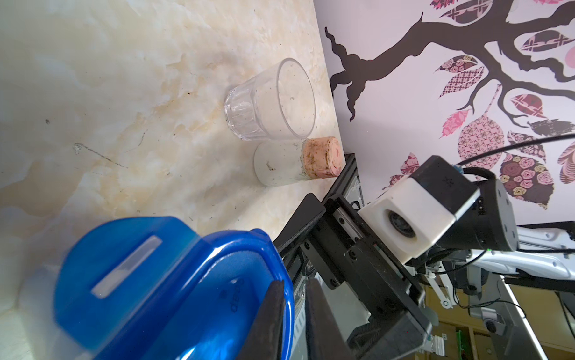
Q1. Quick one: how much further out is the surface at [385, 108] than the cork-stoppered bottle at [282, 167]?
A1. about 0.327m

Q2. how far is it the cork-stoppered bottle at [282, 167] to the surface at [507, 66]
A2. about 0.567m

Q3. How far away does the surface at [393, 54] sit from the point where this was shot?
A3. about 0.545m

Q4. Who's farther from the camera here, the surface at [541, 281] or the surface at [507, 66]?
A4. the surface at [507, 66]

